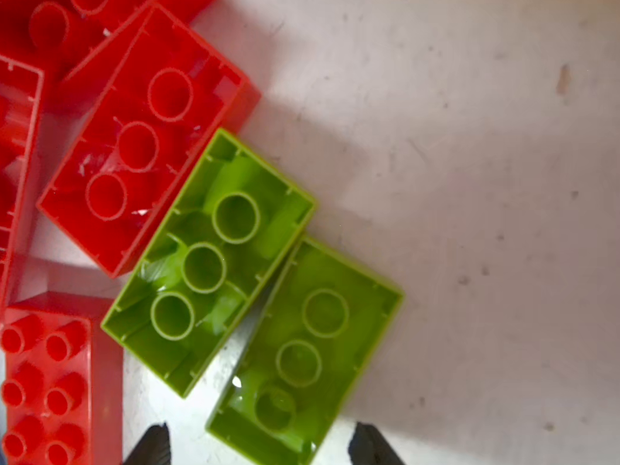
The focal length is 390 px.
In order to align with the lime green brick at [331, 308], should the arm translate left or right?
right
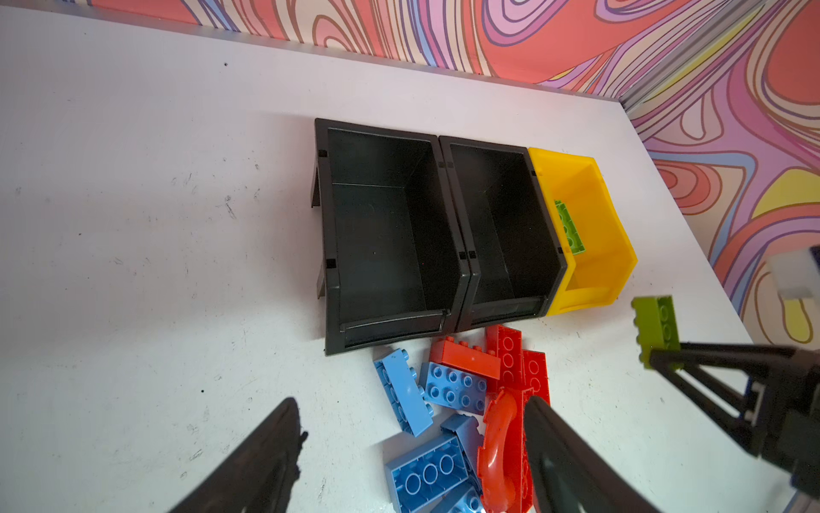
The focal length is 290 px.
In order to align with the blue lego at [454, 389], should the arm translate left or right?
right
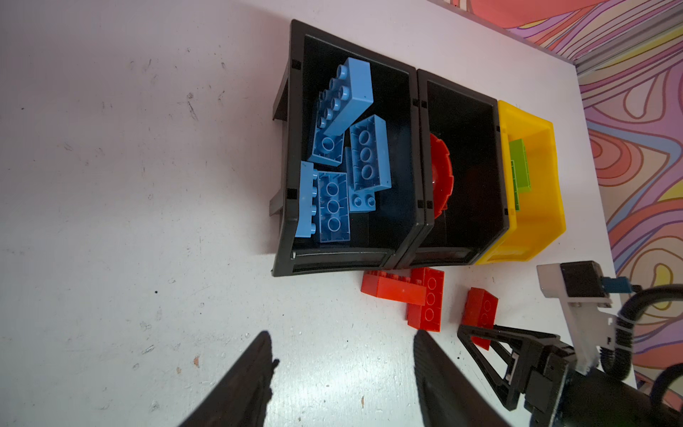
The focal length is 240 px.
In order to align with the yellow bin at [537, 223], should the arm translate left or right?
right
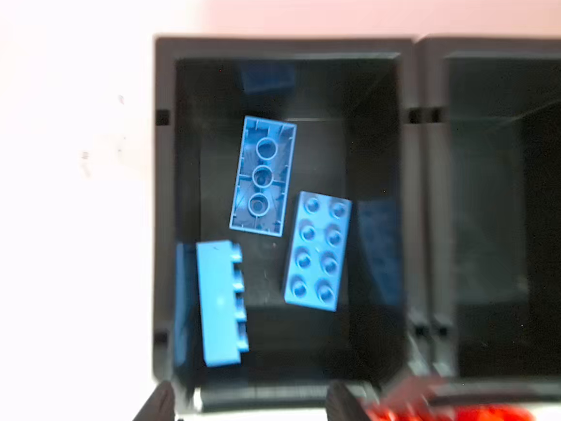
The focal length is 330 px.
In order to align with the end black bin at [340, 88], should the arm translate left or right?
right
